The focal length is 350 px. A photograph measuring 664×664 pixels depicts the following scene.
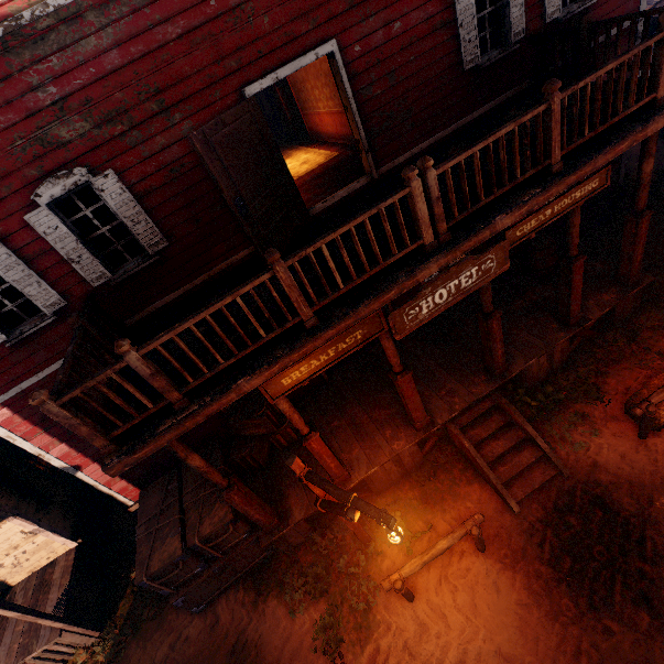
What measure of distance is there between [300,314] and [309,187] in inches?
203

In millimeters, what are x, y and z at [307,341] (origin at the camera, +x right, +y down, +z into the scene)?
(-311, 129, 4493)

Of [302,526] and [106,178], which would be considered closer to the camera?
[106,178]

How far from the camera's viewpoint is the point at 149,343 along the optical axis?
3.88 meters

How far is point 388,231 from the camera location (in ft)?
14.4

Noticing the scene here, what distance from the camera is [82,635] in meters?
7.39

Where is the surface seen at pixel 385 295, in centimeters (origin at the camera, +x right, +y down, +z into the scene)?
(71, -47, 464)

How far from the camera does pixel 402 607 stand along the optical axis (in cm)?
607

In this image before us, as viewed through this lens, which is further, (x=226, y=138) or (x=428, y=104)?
(x=428, y=104)

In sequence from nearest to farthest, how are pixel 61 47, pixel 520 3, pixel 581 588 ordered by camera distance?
pixel 61 47 → pixel 581 588 → pixel 520 3

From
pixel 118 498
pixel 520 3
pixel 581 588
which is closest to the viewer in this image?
pixel 581 588

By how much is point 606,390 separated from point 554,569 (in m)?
3.77

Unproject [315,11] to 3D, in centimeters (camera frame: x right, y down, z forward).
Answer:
(-26, -504, 559)

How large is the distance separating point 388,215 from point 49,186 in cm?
524

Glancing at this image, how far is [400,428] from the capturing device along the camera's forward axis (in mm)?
7448

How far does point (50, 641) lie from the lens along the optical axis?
7018mm

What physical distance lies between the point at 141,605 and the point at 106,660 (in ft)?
3.33

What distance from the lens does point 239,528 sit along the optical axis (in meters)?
6.86

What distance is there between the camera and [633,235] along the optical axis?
7.10 m

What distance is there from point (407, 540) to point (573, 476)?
10.8ft

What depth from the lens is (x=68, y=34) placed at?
4.66 metres

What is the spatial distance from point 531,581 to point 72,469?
919cm

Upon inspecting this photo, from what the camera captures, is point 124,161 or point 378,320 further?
point 124,161
